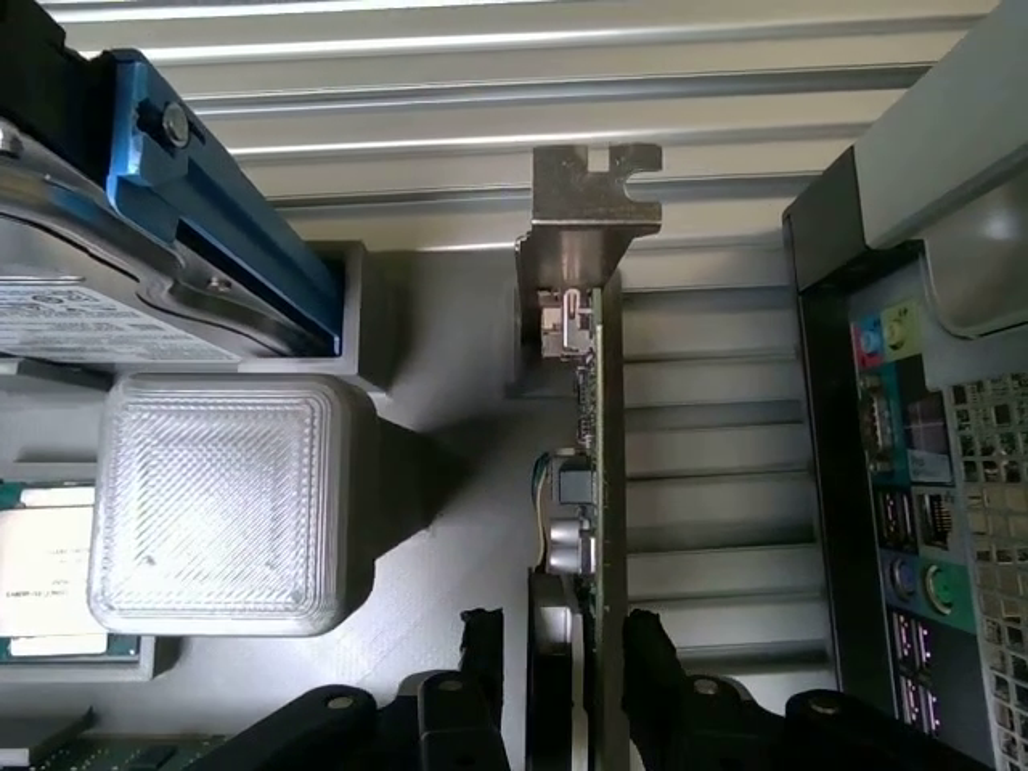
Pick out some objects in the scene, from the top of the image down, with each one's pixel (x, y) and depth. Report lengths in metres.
1. hard drive: [130, 235], 0.095 m
2. clear plastic container: [228, 505], 0.066 m
3. green circuit board: [121, 648], 0.188 m

